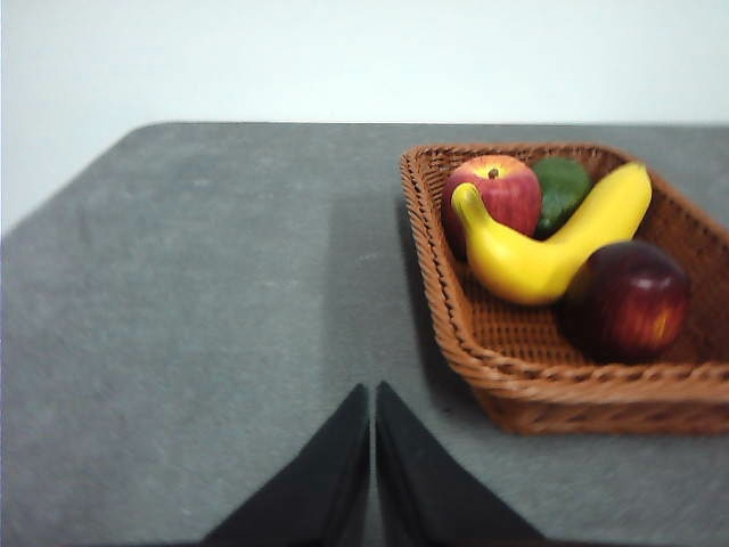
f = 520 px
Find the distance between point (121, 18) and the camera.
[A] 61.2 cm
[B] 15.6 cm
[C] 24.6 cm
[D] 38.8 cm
A
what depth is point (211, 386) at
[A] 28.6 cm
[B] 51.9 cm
A
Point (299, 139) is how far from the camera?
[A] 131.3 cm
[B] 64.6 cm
B
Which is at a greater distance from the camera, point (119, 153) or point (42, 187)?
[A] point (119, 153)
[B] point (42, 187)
B
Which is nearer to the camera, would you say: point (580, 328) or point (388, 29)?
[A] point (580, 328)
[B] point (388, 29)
A
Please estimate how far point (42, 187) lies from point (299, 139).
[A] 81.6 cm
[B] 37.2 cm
B
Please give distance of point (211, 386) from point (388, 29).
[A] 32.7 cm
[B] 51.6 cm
B
